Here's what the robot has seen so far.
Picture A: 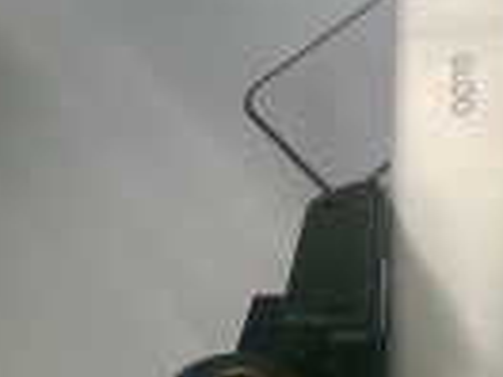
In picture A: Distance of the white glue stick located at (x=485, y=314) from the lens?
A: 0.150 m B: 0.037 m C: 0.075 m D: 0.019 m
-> C
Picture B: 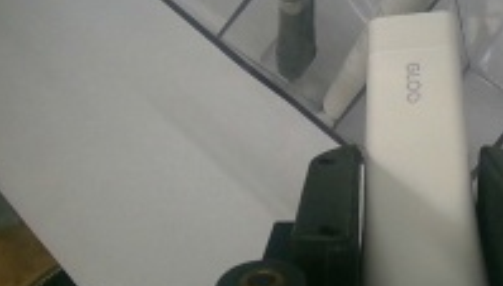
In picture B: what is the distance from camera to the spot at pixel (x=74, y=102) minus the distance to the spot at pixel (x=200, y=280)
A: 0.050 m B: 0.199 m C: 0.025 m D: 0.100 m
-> A
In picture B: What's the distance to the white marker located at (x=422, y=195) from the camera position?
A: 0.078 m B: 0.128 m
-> A
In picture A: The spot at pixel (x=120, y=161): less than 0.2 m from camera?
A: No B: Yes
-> A
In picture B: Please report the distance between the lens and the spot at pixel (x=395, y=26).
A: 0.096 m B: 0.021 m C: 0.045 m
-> A
